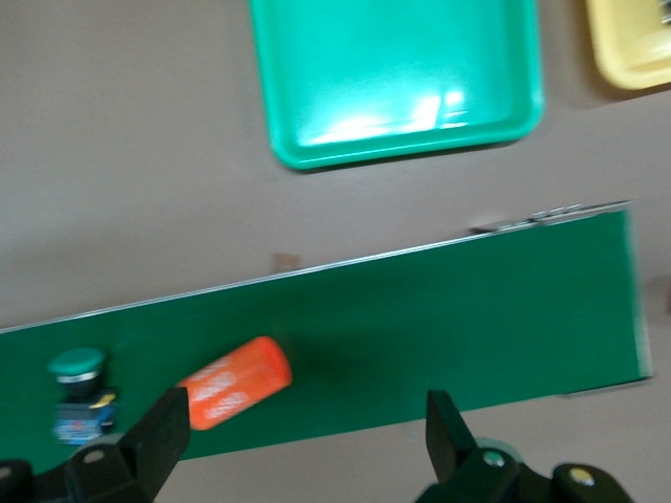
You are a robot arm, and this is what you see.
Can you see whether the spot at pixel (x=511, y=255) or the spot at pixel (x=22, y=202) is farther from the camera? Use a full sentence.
As for the spot at pixel (x=511, y=255) and the spot at pixel (x=22, y=202), the farther away is the spot at pixel (x=22, y=202).
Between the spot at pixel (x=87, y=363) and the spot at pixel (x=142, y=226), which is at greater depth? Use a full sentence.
Of the spot at pixel (x=87, y=363) and the spot at pixel (x=142, y=226), the one sitting further away is the spot at pixel (x=142, y=226).
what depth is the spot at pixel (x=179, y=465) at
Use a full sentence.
Along the camera's viewing axis, the spot at pixel (x=179, y=465) is 17.6 in out.
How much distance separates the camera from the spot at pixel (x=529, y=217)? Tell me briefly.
The depth of the spot at pixel (x=529, y=217) is 15.8 in.
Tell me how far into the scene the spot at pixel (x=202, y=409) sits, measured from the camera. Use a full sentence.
In camera coordinates, the spot at pixel (x=202, y=409) has a depth of 12.3 in.
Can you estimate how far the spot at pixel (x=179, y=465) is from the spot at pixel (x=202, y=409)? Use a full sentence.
A string stretched from the spot at pixel (x=202, y=409) to the spot at pixel (x=179, y=465) would measure 7.6 in.
